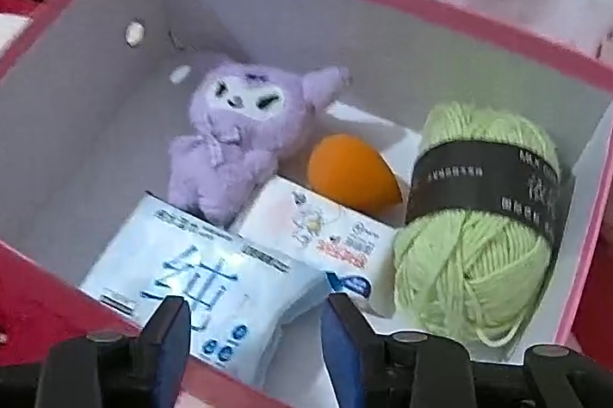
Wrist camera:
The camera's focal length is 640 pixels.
If x runs from the photo's left edge rightward, is the orange ball's x minus the purple plush's x positive?
yes

Wiping the photo from its left edge toward its right edge, which gets reached sooner, the purple plush or the orange ball?
the purple plush

I want a half-size crop that excludes the part of the box located at column 75, row 116. Which half do I discard, right or left?
left

